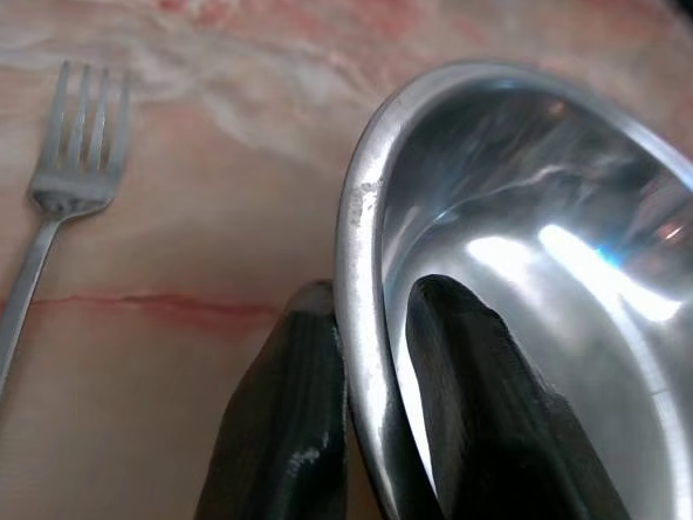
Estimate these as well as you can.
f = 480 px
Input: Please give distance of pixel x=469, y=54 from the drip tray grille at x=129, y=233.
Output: not in the image
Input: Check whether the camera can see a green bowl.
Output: no
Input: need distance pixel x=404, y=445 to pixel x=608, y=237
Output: ~5.4 inches
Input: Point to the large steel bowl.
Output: x=526, y=286
